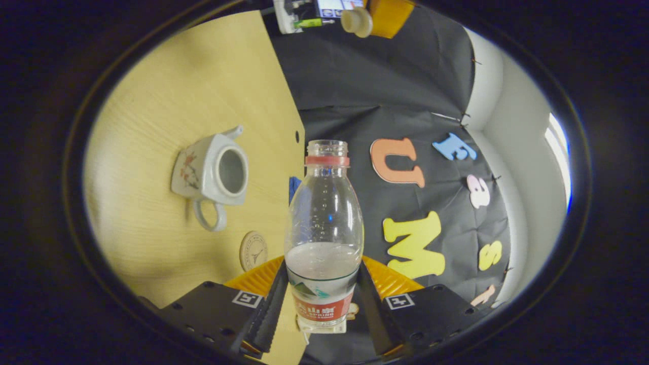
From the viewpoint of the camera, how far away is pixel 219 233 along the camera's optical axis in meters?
0.198

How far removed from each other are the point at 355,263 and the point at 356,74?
3.453ft

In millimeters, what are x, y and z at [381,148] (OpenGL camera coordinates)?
(329, 255, -907)

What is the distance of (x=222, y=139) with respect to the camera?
135mm

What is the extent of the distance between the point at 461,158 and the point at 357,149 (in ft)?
2.742

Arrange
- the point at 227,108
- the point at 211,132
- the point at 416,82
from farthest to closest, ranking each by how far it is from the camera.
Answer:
the point at 416,82 > the point at 227,108 > the point at 211,132

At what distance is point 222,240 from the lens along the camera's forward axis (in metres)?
0.201

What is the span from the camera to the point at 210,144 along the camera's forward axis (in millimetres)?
120

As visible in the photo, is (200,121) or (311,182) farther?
(200,121)

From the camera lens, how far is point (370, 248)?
2.062 ft

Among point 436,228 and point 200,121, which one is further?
point 436,228

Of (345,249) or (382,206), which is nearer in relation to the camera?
(345,249)

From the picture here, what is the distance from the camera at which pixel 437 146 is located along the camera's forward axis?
95.2 cm

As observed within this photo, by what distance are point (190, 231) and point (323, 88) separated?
104.7cm

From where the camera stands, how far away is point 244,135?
308 mm

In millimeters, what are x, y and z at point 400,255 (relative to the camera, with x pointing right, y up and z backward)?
(324, -338, -599)

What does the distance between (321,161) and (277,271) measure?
9.9cm

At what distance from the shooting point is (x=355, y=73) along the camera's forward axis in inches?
29.12

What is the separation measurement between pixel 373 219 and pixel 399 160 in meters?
0.437

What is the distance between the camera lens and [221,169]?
13.7 centimetres

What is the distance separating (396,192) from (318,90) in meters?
0.822

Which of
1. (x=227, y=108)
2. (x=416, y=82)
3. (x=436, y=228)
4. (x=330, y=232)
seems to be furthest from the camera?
(x=416, y=82)

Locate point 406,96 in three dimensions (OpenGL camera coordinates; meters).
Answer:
(0.605, 0.769, -0.937)
